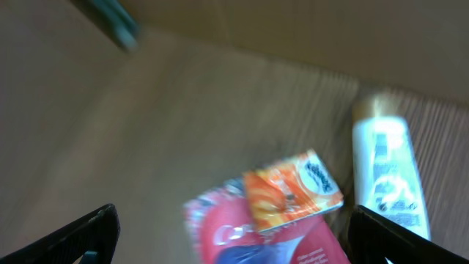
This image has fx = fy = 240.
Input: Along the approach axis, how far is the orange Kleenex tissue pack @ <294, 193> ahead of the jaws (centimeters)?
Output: 9 centimeters
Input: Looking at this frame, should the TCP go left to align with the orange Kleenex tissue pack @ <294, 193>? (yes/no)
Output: no
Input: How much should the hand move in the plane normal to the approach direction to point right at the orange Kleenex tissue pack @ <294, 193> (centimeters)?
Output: 5 centimeters right, then 6 centimeters down
